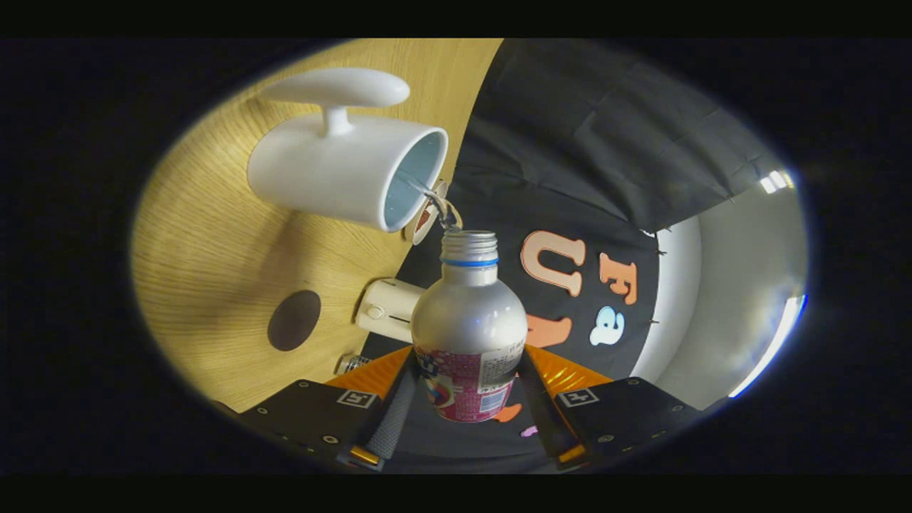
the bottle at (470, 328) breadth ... 58 mm
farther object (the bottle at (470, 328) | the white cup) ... The bottle
